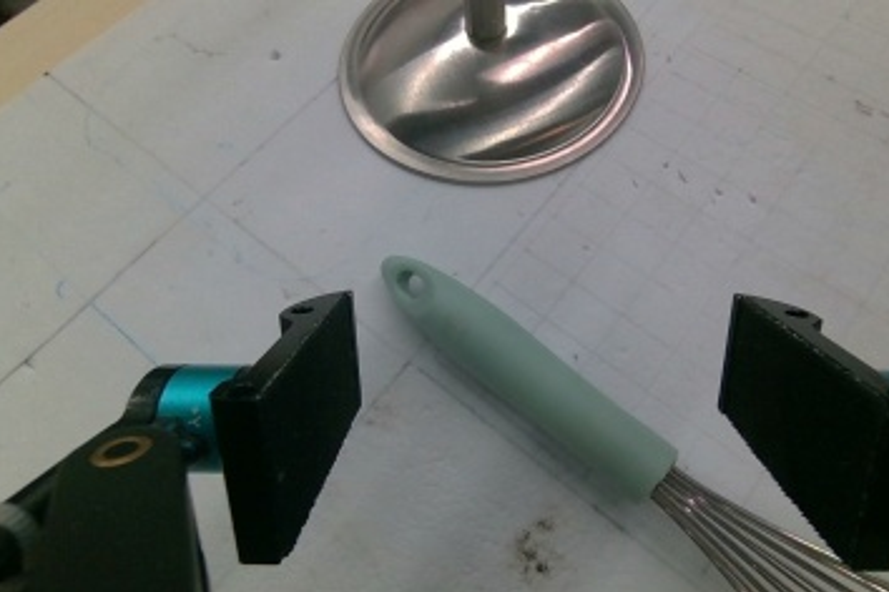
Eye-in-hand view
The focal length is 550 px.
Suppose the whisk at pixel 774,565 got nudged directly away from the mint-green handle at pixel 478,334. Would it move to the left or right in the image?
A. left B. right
B.
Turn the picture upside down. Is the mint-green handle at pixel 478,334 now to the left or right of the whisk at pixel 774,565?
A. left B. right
B.
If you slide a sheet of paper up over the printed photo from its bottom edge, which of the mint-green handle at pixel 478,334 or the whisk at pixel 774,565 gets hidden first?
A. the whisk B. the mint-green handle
A.
